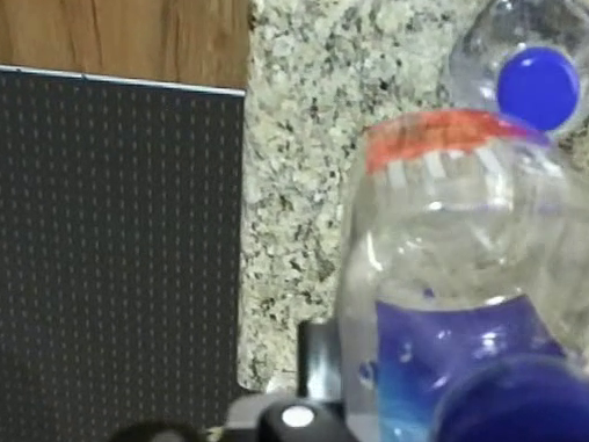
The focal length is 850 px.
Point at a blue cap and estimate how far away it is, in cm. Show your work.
Location: (536, 74)
Edges: (501, 68), (578, 104)
Apparent size = √((578 − 501)² + (104 − 68)²) = 85 px
Actual size ≈ 3.1 cm
Distance from the camera = focal length × actual size / apparent size = 850 × 3.1 / 85 = 31.0 cm
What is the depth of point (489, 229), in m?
0.170
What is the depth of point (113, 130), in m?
1.441
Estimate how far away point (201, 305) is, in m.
1.552
